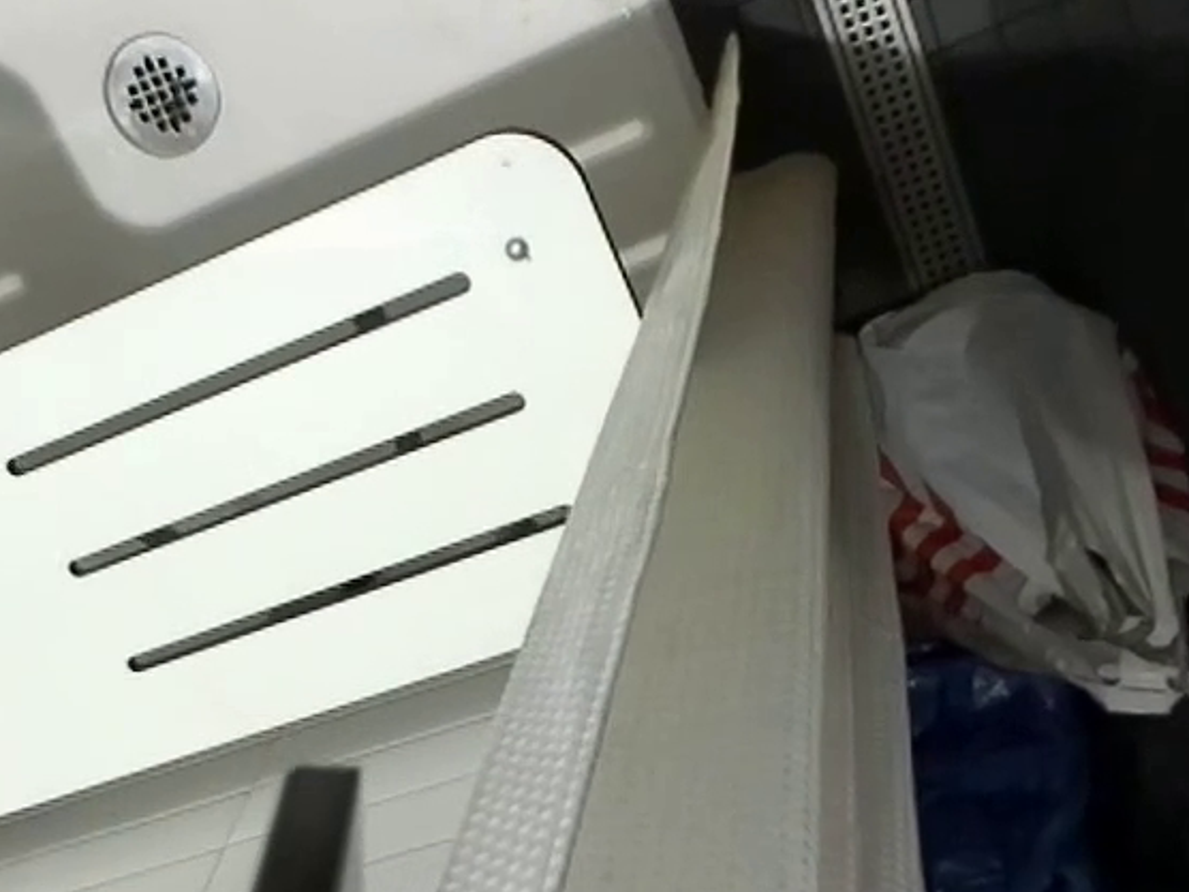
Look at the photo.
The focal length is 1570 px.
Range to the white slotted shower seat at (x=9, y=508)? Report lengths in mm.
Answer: 1213 mm
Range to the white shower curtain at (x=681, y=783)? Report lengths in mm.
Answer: 557 mm
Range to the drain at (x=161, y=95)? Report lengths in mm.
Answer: 1551 mm
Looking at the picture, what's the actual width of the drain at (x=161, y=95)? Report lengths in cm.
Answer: 11.2 cm
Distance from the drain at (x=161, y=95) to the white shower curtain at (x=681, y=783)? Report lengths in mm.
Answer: 1229 mm
